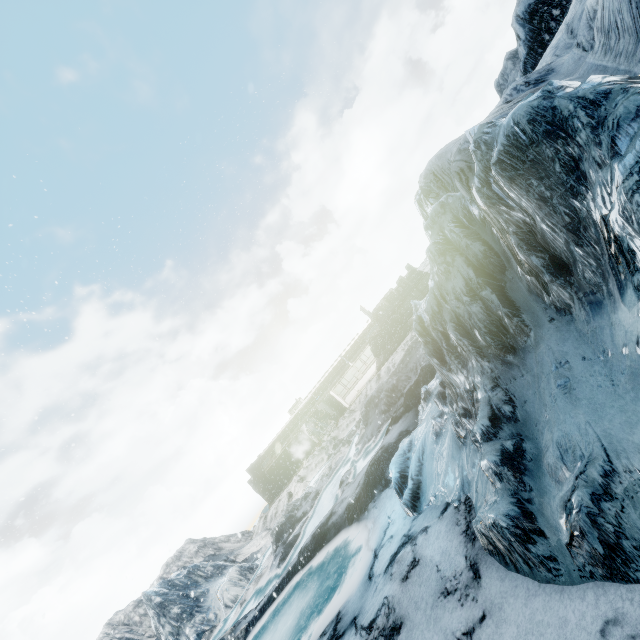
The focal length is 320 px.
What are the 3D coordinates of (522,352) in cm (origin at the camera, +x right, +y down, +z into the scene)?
(299, 48, 472)

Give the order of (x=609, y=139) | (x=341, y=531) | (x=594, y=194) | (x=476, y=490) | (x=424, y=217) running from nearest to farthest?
(x=609, y=139) → (x=594, y=194) → (x=476, y=490) → (x=424, y=217) → (x=341, y=531)

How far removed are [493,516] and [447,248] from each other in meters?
4.41

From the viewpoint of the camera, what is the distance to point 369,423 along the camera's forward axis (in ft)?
70.6

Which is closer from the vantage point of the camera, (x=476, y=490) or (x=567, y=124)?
(x=567, y=124)

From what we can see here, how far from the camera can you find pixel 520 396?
15.1 feet

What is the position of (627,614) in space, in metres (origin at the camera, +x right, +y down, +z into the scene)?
(2.97, 2.84, 3.09)

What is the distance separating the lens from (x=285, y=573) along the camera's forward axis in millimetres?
14500

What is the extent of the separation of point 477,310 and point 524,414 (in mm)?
1696

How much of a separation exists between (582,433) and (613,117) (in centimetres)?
322

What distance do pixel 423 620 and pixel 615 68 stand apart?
9408 mm

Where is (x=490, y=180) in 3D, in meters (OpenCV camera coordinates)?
(2.37, -1.94, 4.46)

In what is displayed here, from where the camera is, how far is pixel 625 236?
2992mm

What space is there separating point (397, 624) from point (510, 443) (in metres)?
3.97

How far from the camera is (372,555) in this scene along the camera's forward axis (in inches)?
349

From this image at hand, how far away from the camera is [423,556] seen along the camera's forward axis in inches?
244

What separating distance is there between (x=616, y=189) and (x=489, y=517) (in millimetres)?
4223

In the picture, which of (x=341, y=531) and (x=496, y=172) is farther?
(x=341, y=531)

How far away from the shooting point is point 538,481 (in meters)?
4.12

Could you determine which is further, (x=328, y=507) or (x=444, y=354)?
(x=328, y=507)

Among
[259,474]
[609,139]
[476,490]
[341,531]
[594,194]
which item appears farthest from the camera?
[259,474]

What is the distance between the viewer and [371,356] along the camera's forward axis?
3741cm

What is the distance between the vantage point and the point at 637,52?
461 centimetres
